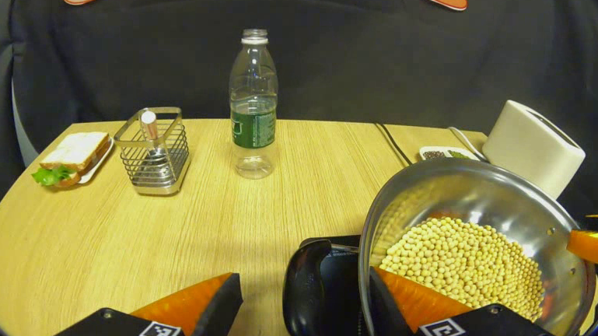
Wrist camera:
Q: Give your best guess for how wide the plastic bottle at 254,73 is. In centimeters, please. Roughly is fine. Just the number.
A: 6
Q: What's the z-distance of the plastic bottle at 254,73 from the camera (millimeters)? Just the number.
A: 285
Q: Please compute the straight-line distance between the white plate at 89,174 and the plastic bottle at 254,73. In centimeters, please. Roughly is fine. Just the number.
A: 33
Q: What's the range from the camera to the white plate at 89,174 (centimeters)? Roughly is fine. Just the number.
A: 31
